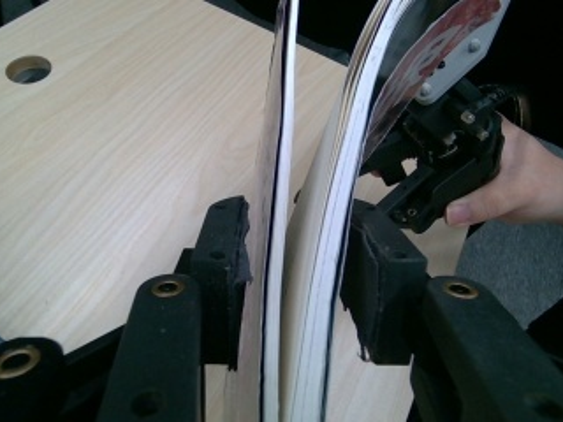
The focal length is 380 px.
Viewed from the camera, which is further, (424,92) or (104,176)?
(104,176)

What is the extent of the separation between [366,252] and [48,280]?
0.317 m

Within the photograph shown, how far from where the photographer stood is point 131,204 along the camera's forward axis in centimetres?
36.0

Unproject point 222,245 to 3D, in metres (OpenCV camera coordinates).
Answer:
(-0.013, 0.007, 0.081)

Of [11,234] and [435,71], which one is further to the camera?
[11,234]

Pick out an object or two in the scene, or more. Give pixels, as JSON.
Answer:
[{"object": "magazine", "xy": [308, 264]}]

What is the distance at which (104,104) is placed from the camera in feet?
1.373

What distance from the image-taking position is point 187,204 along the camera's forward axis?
0.370 meters

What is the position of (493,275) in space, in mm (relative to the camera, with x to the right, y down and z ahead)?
(640, 195, 1189)

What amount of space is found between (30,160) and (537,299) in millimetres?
1329

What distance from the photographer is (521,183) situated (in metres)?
0.250

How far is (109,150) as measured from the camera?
38.9 centimetres

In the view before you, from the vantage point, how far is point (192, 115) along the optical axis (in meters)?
0.430

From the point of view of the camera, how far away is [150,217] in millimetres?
357

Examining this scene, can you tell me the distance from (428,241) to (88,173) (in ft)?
1.137

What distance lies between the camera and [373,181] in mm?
417

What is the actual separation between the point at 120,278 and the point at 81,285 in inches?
1.25

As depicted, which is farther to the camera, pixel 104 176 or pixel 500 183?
pixel 104 176
